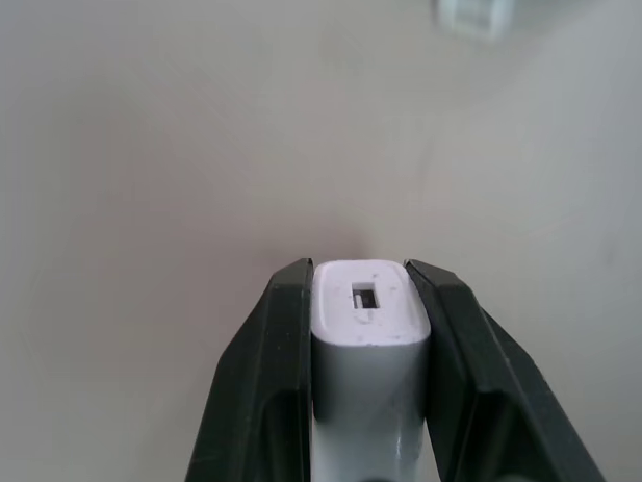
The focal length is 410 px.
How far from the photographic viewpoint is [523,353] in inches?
2.54

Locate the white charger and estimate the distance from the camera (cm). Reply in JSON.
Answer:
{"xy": [367, 351], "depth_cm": 6.9}

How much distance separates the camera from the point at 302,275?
8.6cm

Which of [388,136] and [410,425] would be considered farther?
[388,136]

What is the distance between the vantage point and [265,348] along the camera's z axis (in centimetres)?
6.4

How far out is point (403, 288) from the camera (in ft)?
0.272

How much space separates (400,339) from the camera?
0.070 metres

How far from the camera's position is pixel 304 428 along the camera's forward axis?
61 millimetres

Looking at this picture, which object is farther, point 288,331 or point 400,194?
point 400,194

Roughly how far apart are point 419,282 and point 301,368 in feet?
0.110

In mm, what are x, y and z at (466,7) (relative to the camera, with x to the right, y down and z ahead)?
(44, -71, 123)

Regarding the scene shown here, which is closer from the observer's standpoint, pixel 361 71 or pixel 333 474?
pixel 333 474

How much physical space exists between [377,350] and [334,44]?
0.312ft

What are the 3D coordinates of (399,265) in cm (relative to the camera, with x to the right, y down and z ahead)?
(1.7, 0.6, 9.1)

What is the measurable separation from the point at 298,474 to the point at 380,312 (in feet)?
0.099

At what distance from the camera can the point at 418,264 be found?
0.300ft

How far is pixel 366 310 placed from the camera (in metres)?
0.077

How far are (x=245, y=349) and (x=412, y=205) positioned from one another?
3.11 inches
